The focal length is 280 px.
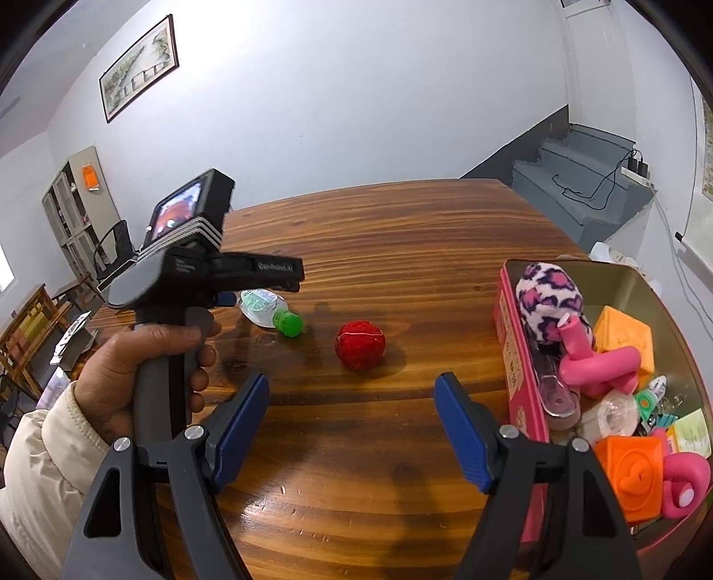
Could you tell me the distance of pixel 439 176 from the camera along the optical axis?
63.56 inches

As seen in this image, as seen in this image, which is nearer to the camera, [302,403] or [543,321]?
[543,321]

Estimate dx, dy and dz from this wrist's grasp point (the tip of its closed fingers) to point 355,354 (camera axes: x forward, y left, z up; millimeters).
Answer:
(78, -3, -2)

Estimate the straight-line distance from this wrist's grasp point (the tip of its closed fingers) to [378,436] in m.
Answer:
0.077

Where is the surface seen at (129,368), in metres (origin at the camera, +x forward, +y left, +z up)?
(0.121, 0.132, -0.038)

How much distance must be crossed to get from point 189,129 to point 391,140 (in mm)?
1588

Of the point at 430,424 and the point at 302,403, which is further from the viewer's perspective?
the point at 302,403

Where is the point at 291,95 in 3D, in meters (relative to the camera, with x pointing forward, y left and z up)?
(1.387, 0.387, 1.372)

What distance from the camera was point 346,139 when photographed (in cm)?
155.7

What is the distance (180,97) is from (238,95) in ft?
1.909

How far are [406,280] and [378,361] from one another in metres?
0.125

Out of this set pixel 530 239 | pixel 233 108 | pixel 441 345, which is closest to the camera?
pixel 441 345

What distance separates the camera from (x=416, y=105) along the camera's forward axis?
52.42 inches

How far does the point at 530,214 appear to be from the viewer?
16.11 inches

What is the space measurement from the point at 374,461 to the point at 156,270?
178 millimetres

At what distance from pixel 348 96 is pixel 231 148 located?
94.3cm

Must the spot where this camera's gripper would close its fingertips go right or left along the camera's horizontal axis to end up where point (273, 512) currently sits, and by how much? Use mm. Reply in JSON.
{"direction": "left", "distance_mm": 53}

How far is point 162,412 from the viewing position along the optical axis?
126 millimetres

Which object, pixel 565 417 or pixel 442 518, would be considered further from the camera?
pixel 442 518

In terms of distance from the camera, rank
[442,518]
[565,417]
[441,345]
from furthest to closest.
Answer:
[441,345] → [442,518] → [565,417]

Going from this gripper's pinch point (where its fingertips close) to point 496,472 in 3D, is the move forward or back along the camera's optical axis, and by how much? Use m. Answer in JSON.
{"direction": "back", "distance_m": 0.070}

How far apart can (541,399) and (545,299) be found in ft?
0.190

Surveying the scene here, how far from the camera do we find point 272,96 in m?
1.394

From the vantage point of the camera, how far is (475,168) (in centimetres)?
151.9

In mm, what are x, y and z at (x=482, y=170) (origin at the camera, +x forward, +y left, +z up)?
(1511, -880, 890)

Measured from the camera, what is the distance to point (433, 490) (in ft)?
0.455

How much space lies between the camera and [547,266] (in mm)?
142
